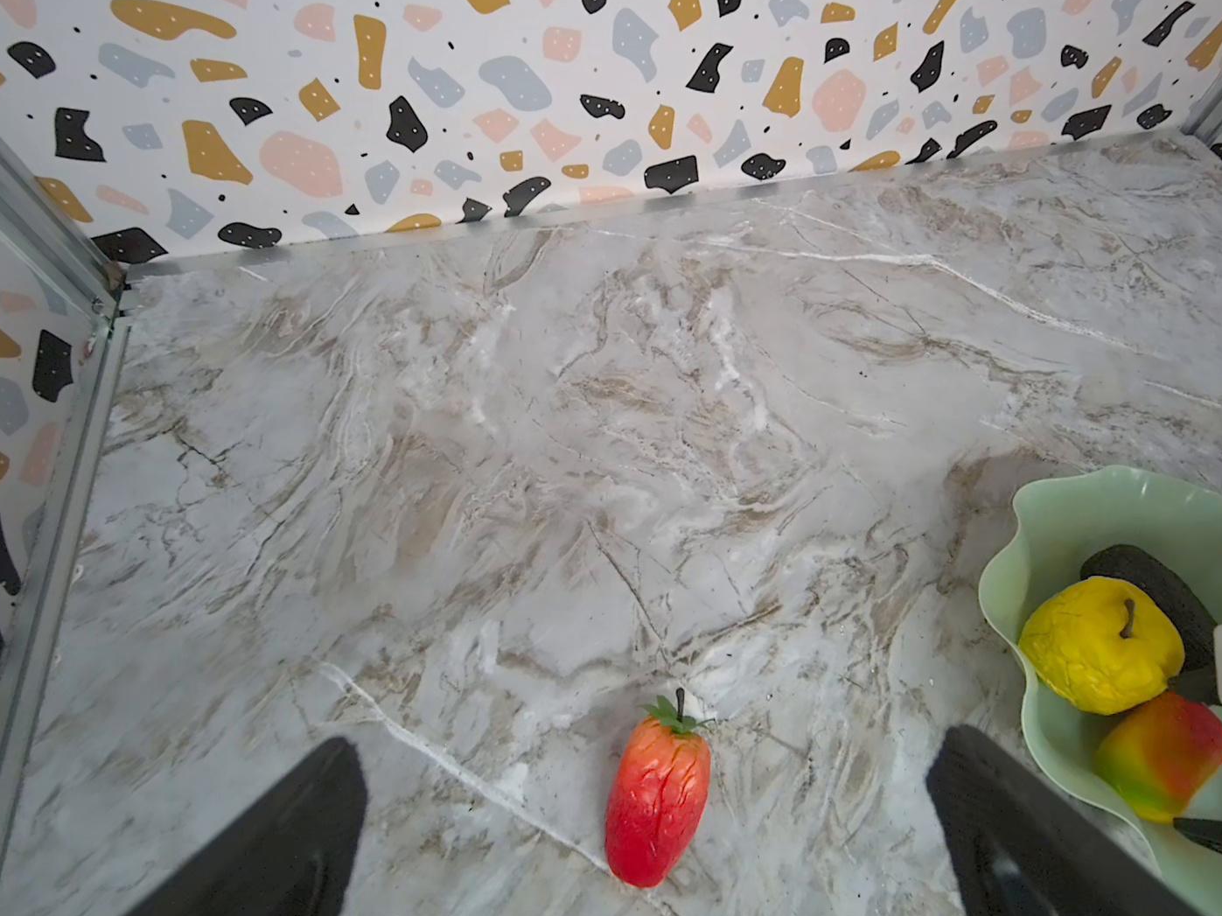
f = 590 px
After img = np.flipud(img), which side of the red strawberry @ (660, 788) is the bumpy yellow fruit @ (1098, 642) on, right or left?
Answer:
right
Tap the bumpy yellow fruit @ (1098, 642) on its left side, camera view. Does the bumpy yellow fruit @ (1098, 642) end up farther or closer, relative to the red strawberry @ (660, 788)?
Answer:
farther
